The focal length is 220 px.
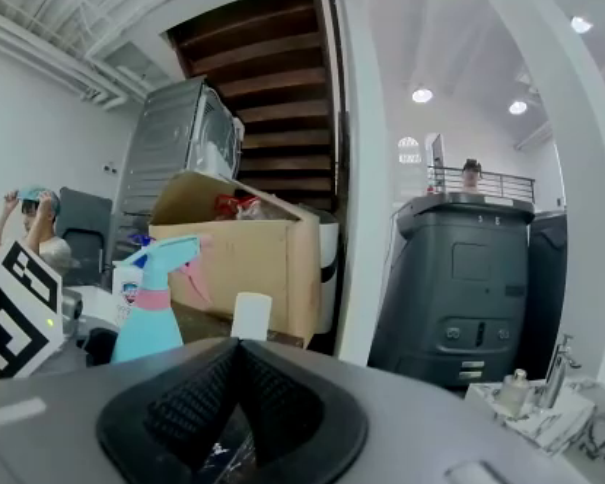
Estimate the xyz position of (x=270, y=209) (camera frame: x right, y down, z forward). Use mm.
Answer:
(-117, -123, 814)

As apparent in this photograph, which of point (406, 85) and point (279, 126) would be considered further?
point (406, 85)

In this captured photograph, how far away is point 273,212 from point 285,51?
1407 millimetres

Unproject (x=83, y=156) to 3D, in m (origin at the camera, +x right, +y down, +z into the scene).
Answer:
(-2.422, -1.000, 1.603)

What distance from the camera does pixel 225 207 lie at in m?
1.006

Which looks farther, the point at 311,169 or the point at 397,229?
the point at 311,169

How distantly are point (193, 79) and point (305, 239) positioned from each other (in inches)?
45.24

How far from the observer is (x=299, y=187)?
238.7cm

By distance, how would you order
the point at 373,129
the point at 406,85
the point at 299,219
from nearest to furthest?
the point at 299,219, the point at 373,129, the point at 406,85

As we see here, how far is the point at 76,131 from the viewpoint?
1.451 metres

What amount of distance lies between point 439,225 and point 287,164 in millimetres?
1716

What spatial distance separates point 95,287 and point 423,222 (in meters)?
1.241

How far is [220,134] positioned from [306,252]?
99.6 cm

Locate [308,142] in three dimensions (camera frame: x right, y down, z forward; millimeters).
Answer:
(83, -919, 1967)

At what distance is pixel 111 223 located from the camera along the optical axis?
197.2 cm

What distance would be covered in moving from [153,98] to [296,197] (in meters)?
1.830

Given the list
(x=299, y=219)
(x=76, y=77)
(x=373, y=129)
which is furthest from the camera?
(x=76, y=77)

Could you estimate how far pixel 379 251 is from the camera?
732 millimetres

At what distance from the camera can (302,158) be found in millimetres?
2181

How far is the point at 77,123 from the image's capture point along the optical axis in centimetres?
144.3

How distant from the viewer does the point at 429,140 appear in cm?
602.8

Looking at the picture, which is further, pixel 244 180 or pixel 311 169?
pixel 244 180

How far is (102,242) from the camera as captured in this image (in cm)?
185.5
